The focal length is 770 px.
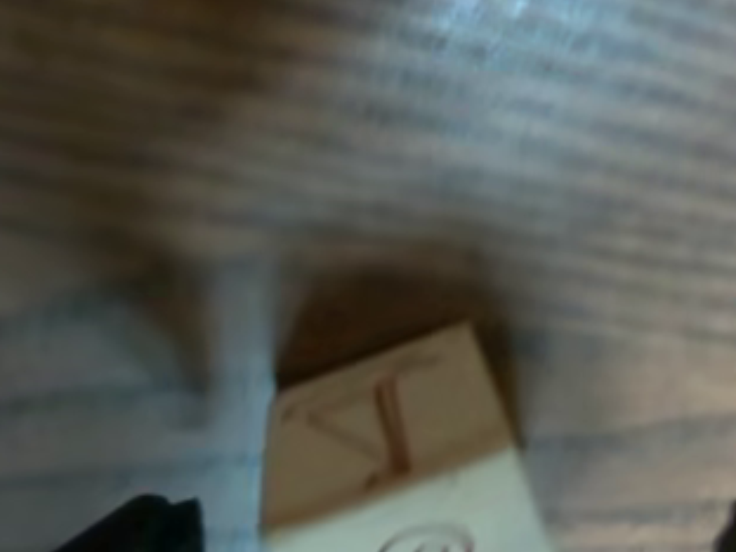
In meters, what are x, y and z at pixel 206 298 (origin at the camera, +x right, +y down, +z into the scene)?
(-0.022, 0.003, 0.108)

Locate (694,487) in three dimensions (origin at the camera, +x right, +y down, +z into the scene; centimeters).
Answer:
(5.6, 3.6, 12.8)

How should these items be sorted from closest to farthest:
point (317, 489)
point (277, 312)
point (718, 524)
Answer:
point (317, 489) → point (277, 312) → point (718, 524)

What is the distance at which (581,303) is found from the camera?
0.111m

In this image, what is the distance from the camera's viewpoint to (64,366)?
0.112 metres

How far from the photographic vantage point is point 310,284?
10.8 centimetres

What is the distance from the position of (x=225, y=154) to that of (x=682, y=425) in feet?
0.274

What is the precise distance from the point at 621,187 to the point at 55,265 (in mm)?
77

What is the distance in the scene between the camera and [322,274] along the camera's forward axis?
0.108 metres

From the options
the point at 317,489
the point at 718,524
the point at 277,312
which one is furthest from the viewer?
the point at 718,524

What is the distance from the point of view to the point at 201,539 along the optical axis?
117 mm

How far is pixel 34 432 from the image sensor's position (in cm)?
11.6

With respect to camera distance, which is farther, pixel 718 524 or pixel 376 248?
pixel 718 524

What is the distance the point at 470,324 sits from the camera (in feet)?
0.367

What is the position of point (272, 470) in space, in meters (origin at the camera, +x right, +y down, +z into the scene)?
(-0.011, 0.024, 0.095)

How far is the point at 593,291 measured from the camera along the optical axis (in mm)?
110

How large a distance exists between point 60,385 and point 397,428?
0.051 meters

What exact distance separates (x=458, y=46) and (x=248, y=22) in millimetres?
26

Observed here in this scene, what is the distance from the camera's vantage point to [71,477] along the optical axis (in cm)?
11.9

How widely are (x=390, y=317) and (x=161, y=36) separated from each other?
0.048m

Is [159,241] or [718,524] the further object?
[718,524]

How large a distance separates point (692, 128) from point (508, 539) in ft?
0.195
